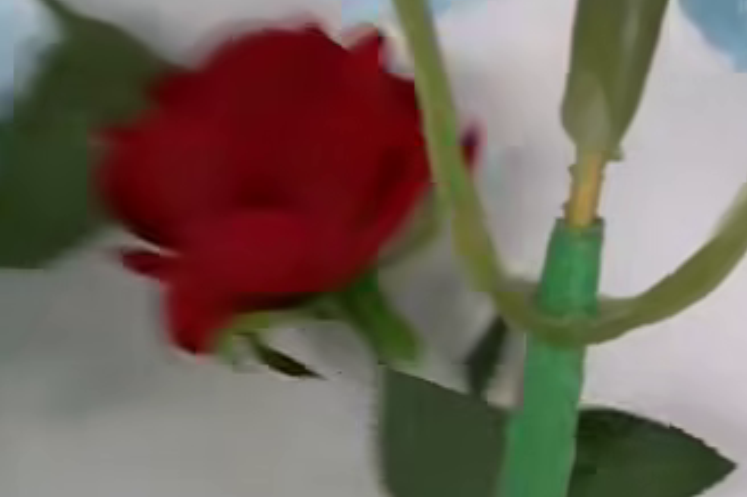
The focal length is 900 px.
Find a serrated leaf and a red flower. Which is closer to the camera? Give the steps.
Serrated leaf: at (105, 76), depth ≈ 24.1 cm
Red flower: at (269, 167), depth ≈ 19.4 cm
Depths: 19.4 < 24.1
Answer: red flower
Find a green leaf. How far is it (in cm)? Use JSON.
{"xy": [618, 466], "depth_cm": 21.7}
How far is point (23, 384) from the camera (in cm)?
28.4
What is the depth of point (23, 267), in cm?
26.0
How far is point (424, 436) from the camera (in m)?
0.179
